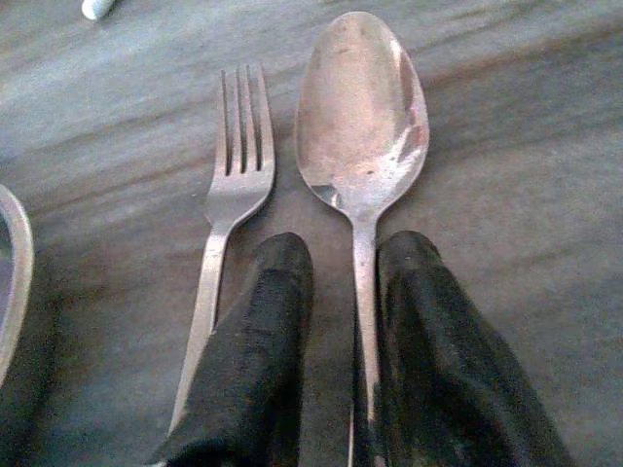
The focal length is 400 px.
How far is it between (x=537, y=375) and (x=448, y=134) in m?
0.066

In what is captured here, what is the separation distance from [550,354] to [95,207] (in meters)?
0.142

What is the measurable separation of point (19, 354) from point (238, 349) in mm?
65

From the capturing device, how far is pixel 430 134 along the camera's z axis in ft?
0.384

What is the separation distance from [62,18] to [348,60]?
8.46 inches

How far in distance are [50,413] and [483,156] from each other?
0.440 ft

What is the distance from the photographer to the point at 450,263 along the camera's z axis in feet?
0.308

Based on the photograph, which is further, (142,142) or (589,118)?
(142,142)

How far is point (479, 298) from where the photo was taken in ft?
0.284

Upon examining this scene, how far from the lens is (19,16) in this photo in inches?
10.48

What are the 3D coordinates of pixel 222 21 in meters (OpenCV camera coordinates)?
(-0.040, -0.094, 0.180)

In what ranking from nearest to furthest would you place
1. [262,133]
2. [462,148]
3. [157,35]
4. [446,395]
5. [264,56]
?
[446,395]
[462,148]
[262,133]
[264,56]
[157,35]

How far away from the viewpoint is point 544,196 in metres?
0.096

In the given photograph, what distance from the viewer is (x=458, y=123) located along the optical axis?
11.2cm

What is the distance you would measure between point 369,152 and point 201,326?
7.0 cm

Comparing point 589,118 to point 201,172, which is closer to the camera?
point 589,118

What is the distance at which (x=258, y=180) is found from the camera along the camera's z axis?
4.79 inches

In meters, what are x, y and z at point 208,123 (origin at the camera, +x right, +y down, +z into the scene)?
(-0.037, -0.038, 0.143)

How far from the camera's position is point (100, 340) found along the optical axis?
0.361ft

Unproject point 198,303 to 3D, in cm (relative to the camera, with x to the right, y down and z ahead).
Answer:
(-2.8, 1.9, 9.8)

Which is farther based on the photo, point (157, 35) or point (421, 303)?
point (157, 35)

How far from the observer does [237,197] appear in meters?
0.119

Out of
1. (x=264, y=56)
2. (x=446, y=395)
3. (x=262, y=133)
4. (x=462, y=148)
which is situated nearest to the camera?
(x=446, y=395)
